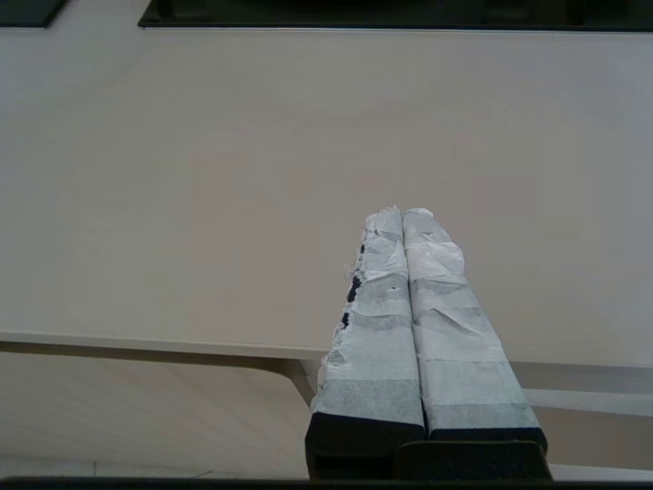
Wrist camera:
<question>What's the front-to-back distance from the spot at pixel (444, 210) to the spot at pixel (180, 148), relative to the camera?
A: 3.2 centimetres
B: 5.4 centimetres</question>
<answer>B</answer>
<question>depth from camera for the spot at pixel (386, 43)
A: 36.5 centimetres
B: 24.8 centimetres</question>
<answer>A</answer>
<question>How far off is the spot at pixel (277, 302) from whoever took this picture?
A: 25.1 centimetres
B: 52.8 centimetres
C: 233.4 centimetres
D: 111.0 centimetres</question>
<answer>A</answer>
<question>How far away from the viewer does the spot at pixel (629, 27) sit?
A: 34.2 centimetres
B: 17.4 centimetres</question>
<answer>A</answer>
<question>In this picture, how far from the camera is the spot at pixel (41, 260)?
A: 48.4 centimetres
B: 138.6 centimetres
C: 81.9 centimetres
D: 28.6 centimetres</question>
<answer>D</answer>
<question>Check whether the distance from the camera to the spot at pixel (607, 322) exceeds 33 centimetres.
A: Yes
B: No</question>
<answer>B</answer>
